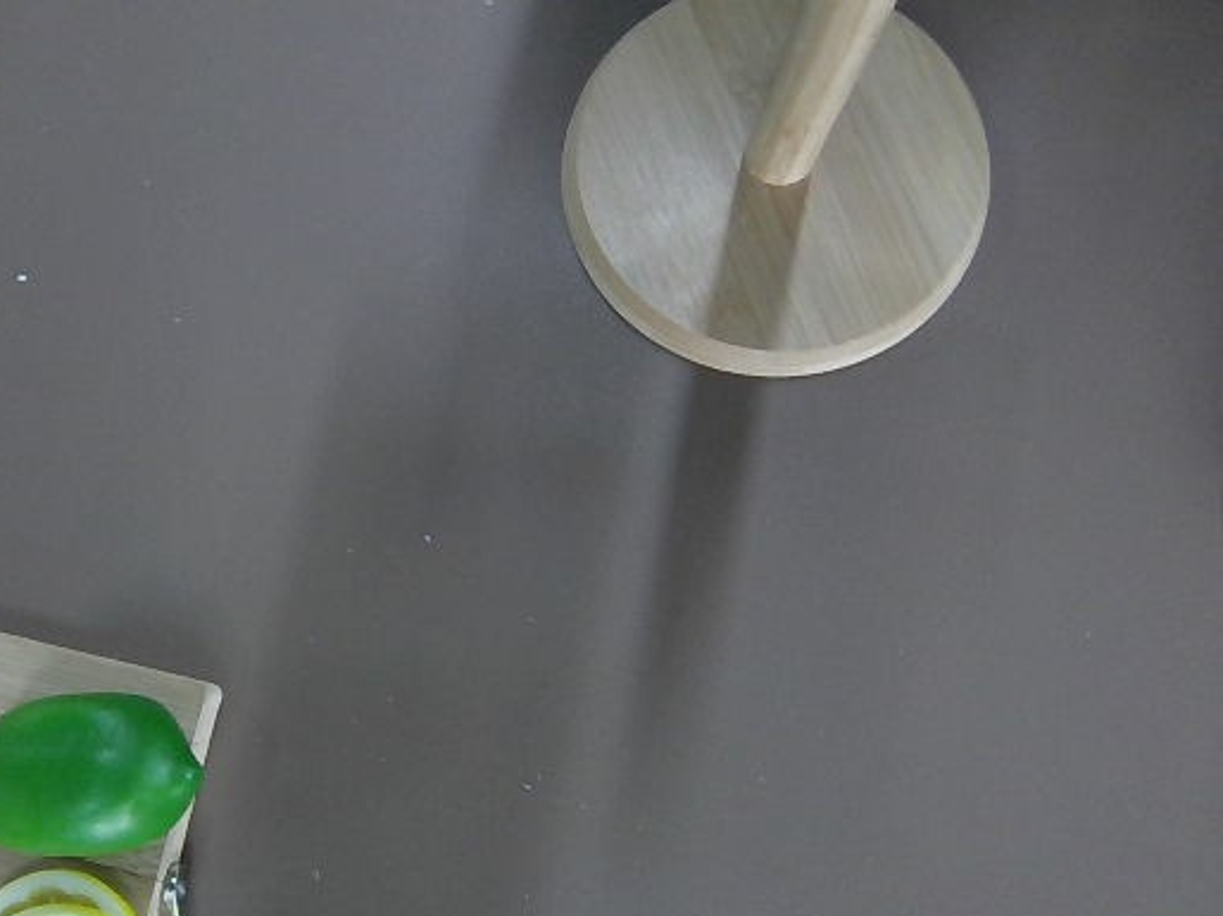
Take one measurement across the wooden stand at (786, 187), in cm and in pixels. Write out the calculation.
Physical size ≈ 14.7 cm
Edges: (565, 187), (988, 187)
Size in pixels = 988 − 565 = 423 px
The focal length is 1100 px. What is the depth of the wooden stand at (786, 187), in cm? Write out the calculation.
Depth = focal length × physical size ÷ size in pixels = 1100 × 14.7 ÷ 423 = 38.2 cm
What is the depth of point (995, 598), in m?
0.370
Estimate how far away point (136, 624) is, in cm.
38.3
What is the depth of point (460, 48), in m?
0.414
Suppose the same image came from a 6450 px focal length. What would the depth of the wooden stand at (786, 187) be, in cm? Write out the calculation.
Depth = focal length × physical size ÷ size in pixels = 6450 × 14.7 ÷ 423 = 224.1 cm
